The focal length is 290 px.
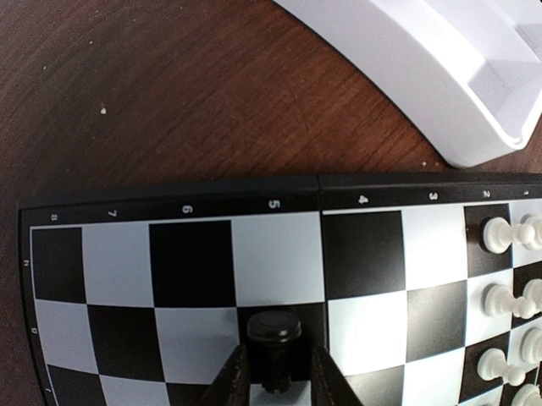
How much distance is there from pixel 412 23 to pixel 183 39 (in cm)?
12.9

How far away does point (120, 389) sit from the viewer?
91 millimetres

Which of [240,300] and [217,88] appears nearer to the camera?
[240,300]

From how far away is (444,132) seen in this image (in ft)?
0.36

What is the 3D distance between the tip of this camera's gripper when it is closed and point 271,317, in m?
0.02

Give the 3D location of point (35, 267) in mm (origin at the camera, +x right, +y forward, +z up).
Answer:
(-109, 94, -25)

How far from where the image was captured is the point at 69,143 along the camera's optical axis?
117 millimetres

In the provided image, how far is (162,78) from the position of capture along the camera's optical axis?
12.2 cm

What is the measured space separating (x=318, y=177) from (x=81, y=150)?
114 millimetres

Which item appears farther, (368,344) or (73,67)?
(73,67)

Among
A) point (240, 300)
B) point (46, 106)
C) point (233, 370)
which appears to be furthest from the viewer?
point (46, 106)

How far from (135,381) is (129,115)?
0.12 metres

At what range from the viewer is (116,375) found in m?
0.09

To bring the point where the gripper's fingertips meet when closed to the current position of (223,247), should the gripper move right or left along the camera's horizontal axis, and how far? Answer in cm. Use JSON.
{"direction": "left", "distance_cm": 2.0}

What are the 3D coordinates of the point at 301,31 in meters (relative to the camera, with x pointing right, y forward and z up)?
(0.012, 0.128, 0.093)

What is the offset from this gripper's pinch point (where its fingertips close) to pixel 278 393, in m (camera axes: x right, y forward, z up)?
(-0.001, 0.001, -0.017)

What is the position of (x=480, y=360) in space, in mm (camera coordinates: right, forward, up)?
(94, 97, -69)

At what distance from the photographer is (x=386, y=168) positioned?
122 mm

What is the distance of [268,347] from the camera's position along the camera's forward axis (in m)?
0.08

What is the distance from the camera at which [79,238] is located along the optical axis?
0.10 metres

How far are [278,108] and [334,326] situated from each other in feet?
0.31

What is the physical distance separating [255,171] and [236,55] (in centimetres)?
6.1

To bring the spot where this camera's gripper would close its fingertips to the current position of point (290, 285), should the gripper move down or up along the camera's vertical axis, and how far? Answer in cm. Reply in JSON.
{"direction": "up", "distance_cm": 2.7}

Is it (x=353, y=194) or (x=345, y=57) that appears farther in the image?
(x=345, y=57)

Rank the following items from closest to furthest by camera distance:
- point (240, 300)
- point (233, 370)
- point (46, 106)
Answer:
1. point (233, 370)
2. point (240, 300)
3. point (46, 106)

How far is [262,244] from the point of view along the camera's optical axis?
0.329 ft

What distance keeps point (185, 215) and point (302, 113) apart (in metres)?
0.07
